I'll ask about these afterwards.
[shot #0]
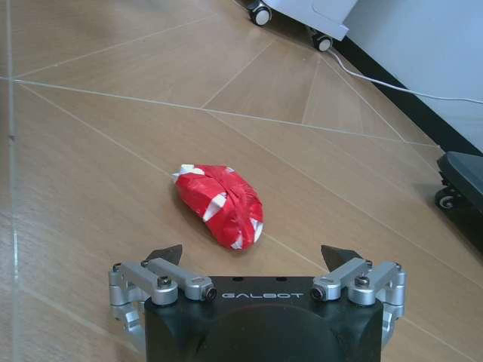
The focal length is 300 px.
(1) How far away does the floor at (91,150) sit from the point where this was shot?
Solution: 25.0 centimetres
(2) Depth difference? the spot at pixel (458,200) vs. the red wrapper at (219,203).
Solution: 29.4 centimetres
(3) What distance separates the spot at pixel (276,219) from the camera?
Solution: 30.8 centimetres
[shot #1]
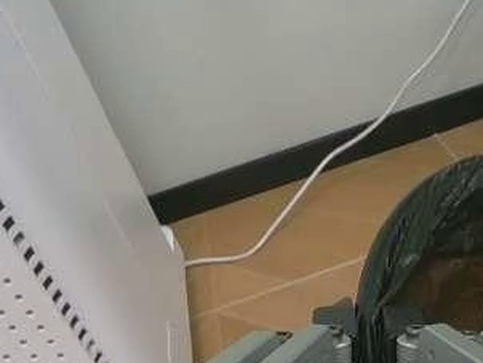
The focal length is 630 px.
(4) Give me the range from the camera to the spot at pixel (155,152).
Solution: 98.7 centimetres
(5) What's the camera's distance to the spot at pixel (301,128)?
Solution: 99.2 centimetres
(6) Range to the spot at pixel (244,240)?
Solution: 94.6 centimetres
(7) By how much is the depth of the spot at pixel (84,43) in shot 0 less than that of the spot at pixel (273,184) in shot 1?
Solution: 66.8 centimetres
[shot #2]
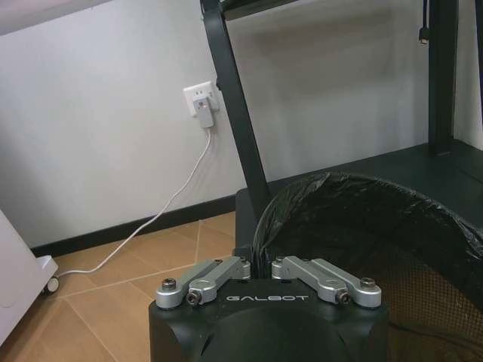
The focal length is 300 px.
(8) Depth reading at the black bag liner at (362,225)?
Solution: 31.2 centimetres
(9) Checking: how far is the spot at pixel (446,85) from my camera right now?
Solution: 74.5 centimetres
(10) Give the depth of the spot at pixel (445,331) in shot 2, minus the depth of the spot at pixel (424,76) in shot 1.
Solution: -70.1 centimetres
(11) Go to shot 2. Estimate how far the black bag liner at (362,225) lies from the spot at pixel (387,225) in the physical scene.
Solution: 2.4 centimetres
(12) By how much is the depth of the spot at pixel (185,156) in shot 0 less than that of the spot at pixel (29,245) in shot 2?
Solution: 75.5 centimetres
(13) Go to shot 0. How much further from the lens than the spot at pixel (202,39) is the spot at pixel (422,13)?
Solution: 37.0 centimetres
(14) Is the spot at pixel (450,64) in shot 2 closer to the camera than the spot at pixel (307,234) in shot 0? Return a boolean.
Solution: false
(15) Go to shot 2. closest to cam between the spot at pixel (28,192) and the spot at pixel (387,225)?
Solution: the spot at pixel (387,225)
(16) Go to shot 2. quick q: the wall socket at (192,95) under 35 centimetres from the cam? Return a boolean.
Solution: false
